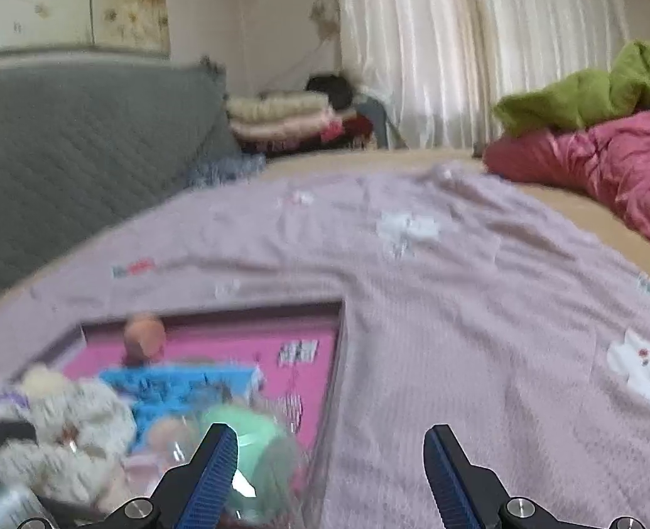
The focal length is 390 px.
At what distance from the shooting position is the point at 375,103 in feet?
8.216

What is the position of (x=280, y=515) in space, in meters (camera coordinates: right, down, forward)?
(-0.018, 0.094, 0.124)

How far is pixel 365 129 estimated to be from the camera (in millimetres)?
2298

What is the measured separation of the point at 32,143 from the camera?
2.408 feet

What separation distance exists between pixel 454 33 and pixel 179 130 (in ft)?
6.545

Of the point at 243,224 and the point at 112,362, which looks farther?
the point at 243,224

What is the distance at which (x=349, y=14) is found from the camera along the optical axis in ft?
7.659

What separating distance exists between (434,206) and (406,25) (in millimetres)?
2334

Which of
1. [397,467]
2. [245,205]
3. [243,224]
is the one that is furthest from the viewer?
[245,205]

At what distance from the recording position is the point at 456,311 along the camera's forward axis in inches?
12.52

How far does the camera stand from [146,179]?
1.165 m

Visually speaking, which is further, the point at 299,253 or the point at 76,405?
the point at 299,253

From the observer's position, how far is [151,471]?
145mm

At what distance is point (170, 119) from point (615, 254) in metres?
1.438

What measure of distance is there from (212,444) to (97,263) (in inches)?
26.18

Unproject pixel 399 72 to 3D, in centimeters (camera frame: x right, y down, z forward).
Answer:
(50.4, -137.0, 246.0)

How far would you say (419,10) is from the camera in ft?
7.327

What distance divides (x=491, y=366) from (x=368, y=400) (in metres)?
0.090

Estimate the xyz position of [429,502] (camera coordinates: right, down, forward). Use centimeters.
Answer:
(5.1, 11.2, 15.6)

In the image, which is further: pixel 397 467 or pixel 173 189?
pixel 173 189

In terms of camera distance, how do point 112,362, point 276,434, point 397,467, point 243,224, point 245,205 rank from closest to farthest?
point 276,434, point 397,467, point 112,362, point 243,224, point 245,205

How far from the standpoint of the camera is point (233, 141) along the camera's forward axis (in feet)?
5.935

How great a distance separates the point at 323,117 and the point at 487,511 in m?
1.919
